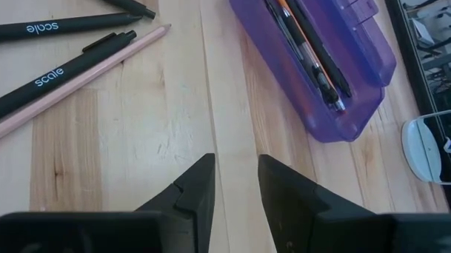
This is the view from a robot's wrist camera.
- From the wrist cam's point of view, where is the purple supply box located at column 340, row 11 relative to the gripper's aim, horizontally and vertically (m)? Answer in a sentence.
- Slide 0.154 metres right and 0.082 metres up.
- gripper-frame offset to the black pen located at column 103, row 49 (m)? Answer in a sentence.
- Shift 0.094 metres left, 0.044 metres up and 0.091 metres forward.
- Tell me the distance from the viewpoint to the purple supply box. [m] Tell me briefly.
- Maybe 0.313 metres.
